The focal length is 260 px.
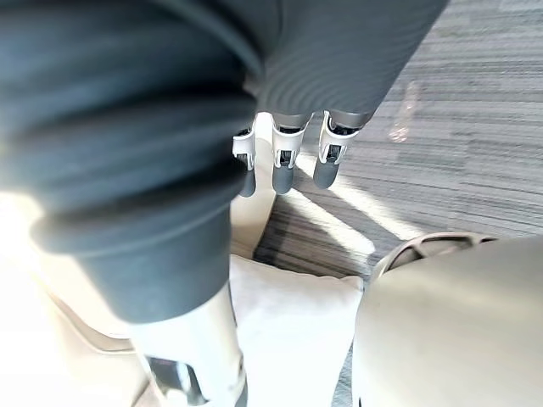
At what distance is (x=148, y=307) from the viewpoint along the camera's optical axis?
6.2 cm

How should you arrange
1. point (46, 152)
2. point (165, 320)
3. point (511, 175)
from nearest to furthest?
point (46, 152) < point (165, 320) < point (511, 175)

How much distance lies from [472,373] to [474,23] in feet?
2.824

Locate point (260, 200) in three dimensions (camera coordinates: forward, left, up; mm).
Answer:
(740, 15, 38)

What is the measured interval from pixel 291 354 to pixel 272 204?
0.399 m

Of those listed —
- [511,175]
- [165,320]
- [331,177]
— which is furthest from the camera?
[511,175]

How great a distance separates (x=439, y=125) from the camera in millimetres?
591

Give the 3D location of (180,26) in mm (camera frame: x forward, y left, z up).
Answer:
(40, 13, 29)

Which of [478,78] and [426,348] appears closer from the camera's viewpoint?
[426,348]

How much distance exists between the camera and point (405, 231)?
575 mm

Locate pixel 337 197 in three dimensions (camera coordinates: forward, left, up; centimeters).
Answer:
(66.2, -18.6, 4.0)

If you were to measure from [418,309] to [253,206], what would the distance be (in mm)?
667

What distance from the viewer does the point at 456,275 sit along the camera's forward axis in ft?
0.259

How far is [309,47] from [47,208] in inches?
2.68

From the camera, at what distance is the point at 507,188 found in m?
0.508

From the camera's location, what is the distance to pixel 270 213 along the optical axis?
28.95 inches

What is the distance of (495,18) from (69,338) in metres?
1.085

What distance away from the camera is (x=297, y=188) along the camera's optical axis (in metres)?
0.717

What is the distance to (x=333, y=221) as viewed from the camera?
2.141ft

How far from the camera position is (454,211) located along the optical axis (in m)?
0.542

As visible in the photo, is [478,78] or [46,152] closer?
[46,152]

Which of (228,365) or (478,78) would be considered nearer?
(228,365)

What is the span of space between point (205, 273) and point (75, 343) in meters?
0.472
